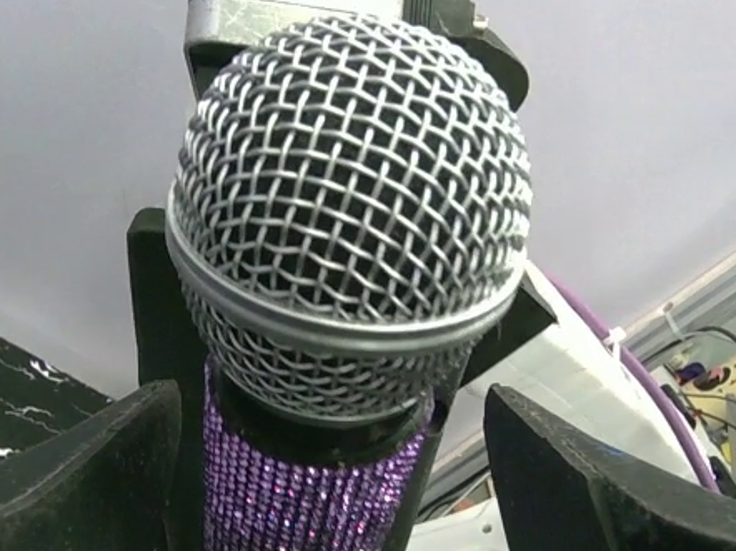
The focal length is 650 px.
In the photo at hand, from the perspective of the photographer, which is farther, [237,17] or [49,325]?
[49,325]

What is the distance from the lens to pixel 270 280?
7.8cm

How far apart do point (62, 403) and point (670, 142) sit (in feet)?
2.025

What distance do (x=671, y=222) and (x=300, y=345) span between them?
2.126 feet

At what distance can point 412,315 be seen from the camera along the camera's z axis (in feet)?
0.263

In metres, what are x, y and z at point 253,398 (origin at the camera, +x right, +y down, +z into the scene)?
(-0.017, 0.019, 0.098)

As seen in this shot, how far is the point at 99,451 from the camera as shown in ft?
0.320

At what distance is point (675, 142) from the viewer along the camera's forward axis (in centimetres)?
60.3

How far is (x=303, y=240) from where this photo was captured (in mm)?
76

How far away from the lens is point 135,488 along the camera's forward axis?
114 millimetres

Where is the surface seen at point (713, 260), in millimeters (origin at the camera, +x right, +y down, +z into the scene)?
(352, -15, 678)

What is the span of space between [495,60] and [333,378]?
0.549 ft

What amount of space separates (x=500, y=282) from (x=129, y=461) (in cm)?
7.2

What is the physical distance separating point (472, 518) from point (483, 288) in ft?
1.300

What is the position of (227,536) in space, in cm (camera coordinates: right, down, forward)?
(-2.7, 5.0, 12.1)

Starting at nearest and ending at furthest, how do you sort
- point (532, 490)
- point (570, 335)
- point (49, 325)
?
point (532, 490)
point (570, 335)
point (49, 325)

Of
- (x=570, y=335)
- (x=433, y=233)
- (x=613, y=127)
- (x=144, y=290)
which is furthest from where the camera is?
(x=613, y=127)

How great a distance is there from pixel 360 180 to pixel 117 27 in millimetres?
494

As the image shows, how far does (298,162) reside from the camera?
0.075 meters

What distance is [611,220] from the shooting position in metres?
0.644

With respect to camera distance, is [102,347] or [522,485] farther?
[102,347]

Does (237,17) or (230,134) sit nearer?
(230,134)

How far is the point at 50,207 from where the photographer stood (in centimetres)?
57.0
